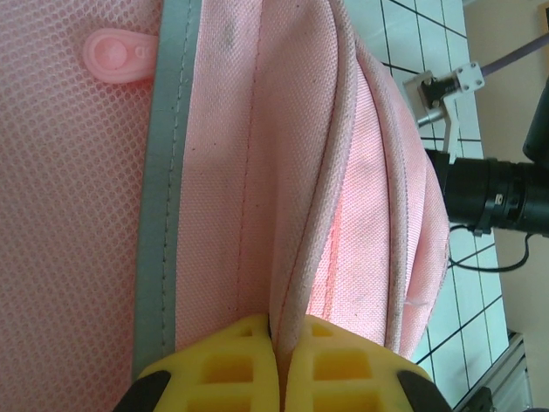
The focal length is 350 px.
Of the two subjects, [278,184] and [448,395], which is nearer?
[278,184]

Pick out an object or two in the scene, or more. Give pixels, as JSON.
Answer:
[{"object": "mesh panel", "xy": [65, 215]}]

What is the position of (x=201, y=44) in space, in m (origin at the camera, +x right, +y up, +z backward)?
(-0.021, 0.046, -0.098)

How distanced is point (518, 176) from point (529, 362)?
0.648 metres

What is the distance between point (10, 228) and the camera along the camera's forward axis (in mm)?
84

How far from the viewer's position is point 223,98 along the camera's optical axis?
99 mm

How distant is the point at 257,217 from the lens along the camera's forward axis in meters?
0.096

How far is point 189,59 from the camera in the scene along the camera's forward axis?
9.7cm

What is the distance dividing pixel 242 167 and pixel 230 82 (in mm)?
25

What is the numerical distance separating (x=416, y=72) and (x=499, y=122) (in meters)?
0.299

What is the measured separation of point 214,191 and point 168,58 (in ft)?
0.126

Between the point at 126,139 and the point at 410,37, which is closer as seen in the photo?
the point at 126,139

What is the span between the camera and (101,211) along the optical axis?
0.091 meters

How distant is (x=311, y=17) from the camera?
92mm

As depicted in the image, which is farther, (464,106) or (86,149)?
(464,106)

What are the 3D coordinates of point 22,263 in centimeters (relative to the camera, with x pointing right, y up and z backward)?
(-6.3, -1.4, -8.5)

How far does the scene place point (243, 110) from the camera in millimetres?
99

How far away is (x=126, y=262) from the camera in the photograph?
0.092 meters
